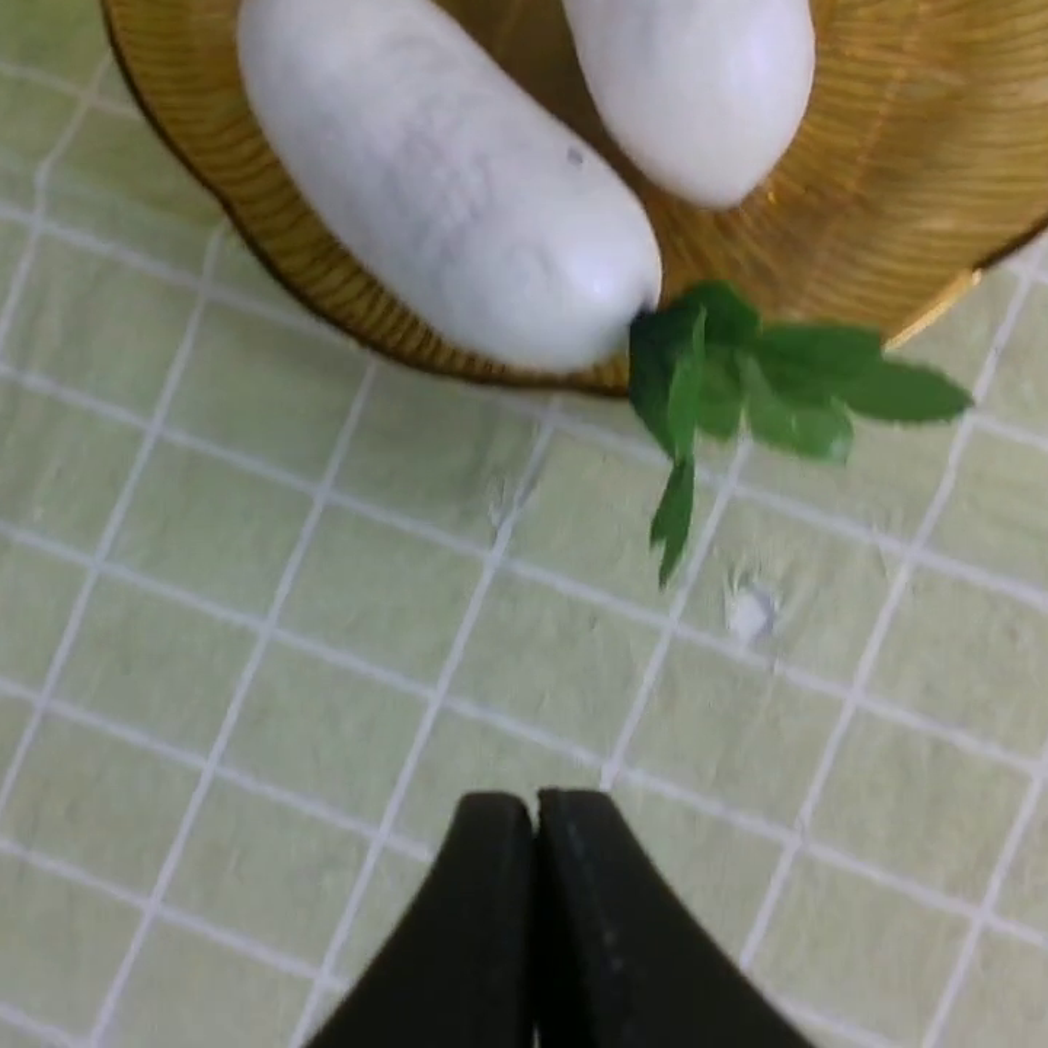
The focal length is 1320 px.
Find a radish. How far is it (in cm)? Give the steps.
Position in the image: (696, 63)
Edge pixels: (596, 104), (807, 104)
Size in the image = 807 - 596 = 211 px
Real size ~ 4.7 cm
Distance from the camera = focal length * real size / size in the image = 1320 * 4.7 / 211 = 29.4 cm
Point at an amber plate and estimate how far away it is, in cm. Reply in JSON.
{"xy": [987, 96], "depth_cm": 32.4}
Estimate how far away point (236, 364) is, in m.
0.351
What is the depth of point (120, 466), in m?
0.353
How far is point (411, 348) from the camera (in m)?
0.316
